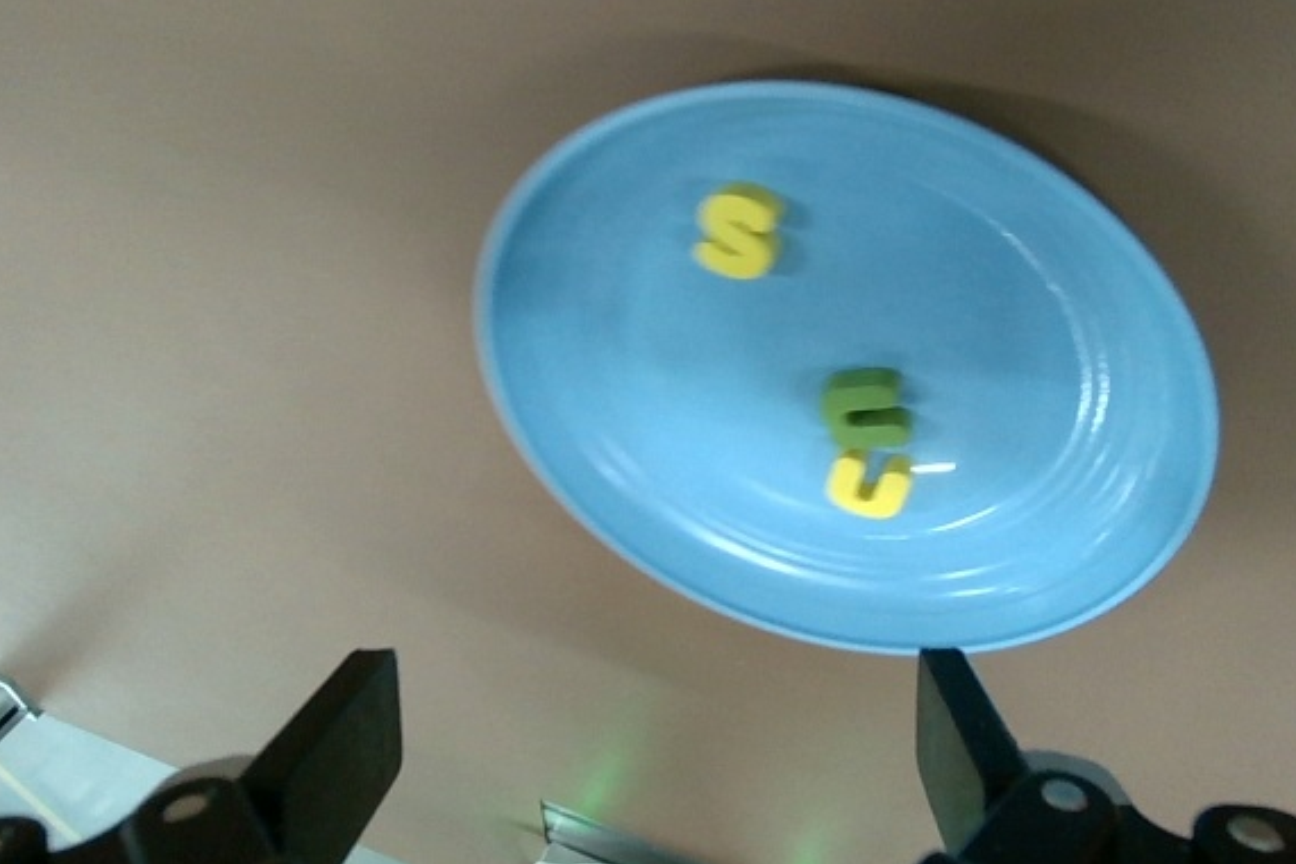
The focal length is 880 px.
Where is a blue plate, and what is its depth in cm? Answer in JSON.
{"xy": [657, 382], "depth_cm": 27.0}
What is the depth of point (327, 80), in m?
0.245
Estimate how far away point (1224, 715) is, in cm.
29.4
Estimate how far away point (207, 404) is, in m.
0.370
